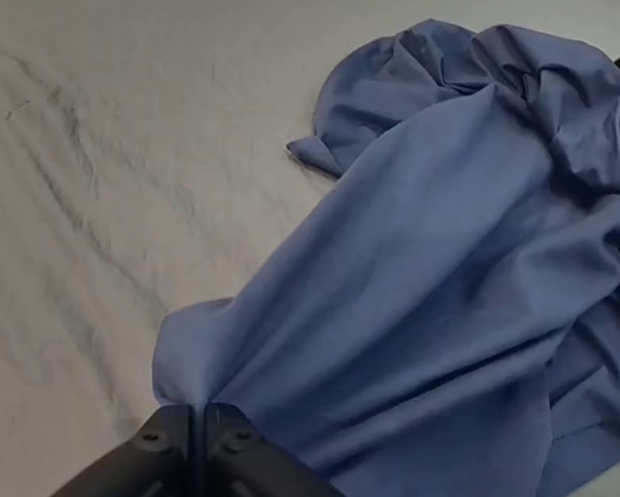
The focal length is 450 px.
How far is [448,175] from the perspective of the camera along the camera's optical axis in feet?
0.712

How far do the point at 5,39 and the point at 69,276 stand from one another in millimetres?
379

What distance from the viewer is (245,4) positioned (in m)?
0.469

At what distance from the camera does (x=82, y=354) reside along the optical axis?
7.90 inches

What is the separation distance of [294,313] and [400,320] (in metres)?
0.044

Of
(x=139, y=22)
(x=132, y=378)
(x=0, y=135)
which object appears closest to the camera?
(x=132, y=378)

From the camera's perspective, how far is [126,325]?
214 mm

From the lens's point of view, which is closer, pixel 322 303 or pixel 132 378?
pixel 322 303

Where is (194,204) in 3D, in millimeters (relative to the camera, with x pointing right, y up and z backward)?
(-71, 27, -269)

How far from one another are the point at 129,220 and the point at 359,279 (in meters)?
0.153

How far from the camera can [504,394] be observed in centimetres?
17.5

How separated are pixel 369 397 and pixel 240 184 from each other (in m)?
0.169

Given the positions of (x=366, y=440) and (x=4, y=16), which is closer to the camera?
(x=366, y=440)

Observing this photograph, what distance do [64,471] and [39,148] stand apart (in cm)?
23.6

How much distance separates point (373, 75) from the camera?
360mm

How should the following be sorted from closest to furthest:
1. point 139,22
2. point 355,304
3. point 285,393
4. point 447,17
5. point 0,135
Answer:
point 285,393, point 355,304, point 0,135, point 139,22, point 447,17

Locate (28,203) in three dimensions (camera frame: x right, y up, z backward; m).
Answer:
(-0.182, 0.028, -0.253)

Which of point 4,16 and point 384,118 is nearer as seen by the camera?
point 384,118

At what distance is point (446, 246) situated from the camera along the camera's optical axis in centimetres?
19.5

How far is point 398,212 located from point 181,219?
0.432 feet

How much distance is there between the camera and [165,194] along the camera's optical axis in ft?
0.893

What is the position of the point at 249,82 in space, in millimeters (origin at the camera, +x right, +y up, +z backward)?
(-47, 139, -360)

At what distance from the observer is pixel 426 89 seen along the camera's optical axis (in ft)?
1.086
